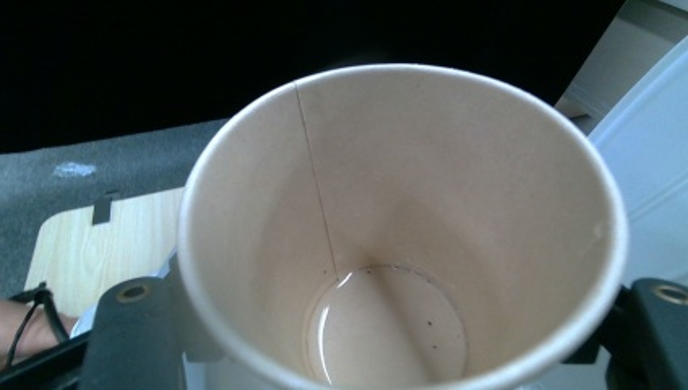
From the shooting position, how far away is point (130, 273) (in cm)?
41.6

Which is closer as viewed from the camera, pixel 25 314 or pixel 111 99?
pixel 25 314

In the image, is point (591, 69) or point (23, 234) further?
point (591, 69)

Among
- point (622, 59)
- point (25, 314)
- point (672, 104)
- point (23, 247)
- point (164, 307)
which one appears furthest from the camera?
point (622, 59)

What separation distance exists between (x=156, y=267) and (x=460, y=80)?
42.8 cm

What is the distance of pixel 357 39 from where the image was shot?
1.36m

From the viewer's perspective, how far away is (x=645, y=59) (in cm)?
126.3

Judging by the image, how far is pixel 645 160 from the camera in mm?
141

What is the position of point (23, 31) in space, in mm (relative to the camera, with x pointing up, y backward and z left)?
(464, -1003, 913)

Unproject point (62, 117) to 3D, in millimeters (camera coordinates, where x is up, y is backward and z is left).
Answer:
(271, -1237, 994)

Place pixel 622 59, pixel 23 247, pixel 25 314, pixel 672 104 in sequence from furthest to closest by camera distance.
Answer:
pixel 622 59
pixel 23 247
pixel 25 314
pixel 672 104

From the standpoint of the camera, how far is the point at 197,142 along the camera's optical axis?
62.84 inches

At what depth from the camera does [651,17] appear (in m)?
1.21

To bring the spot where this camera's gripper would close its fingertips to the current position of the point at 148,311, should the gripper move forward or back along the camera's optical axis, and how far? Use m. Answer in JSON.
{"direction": "back", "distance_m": 0.053}

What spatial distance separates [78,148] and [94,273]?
144.5 centimetres

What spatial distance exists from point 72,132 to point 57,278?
115.9 cm

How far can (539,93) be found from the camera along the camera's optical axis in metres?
1.25

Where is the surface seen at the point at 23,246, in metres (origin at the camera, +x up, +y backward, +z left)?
(-0.177, -1.200, 1.096)

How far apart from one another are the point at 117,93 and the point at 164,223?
1.02m

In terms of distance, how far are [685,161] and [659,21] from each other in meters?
1.54

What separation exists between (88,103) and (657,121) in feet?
4.97

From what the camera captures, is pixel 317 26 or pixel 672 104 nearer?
pixel 672 104

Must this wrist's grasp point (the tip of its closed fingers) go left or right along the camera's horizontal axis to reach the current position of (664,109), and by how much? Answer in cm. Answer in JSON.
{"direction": "right", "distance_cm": 11.8}

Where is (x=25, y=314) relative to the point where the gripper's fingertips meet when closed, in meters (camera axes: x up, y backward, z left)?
(-0.087, -0.163, 0.258)

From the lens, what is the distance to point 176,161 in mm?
1509

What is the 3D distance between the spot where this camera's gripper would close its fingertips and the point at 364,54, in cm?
143.3

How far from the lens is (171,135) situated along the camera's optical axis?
1615 millimetres
